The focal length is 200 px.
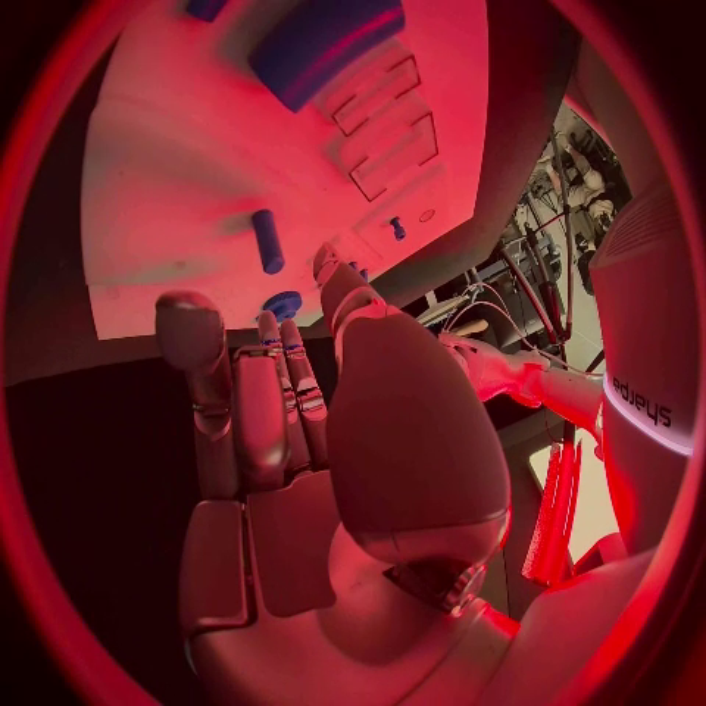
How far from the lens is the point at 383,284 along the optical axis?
1.353ft

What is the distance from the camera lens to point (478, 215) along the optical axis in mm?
276

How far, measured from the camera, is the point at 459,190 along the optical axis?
196 millimetres

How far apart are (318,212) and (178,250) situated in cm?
12.1

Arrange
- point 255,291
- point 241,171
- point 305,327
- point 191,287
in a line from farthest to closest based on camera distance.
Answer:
point 305,327 → point 255,291 → point 191,287 → point 241,171

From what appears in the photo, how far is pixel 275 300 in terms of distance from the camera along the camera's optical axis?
0.855 ft

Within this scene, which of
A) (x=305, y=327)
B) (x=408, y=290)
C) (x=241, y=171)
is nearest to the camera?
(x=241, y=171)

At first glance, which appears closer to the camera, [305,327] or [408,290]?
[305,327]

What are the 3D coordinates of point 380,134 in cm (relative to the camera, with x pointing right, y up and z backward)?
(2.1, 11.1, -9.7)

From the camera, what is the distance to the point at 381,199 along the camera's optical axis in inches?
6.72

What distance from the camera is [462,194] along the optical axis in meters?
0.207

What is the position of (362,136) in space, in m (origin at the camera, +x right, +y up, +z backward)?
(0.009, 0.108, -0.096)

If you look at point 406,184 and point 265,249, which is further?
point 406,184

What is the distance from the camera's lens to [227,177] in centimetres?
9.2

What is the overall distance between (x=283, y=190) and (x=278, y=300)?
0.495ft

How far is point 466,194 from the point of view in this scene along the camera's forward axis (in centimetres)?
21.0

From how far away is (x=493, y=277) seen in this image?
1.201 m

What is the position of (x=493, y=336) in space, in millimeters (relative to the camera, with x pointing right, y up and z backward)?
(1230, 105, -1402)

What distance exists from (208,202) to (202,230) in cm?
2.2

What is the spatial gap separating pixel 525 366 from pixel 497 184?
0.361 m

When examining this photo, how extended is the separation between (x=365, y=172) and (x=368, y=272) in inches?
7.58

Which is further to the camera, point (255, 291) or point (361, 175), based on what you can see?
point (255, 291)

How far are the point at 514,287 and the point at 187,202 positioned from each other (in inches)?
66.52
